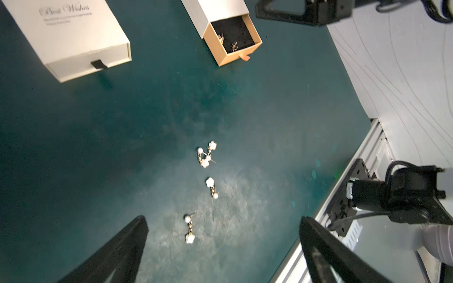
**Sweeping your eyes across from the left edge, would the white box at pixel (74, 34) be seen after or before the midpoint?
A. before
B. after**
A

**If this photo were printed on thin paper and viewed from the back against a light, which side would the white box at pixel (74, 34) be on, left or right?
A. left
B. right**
B

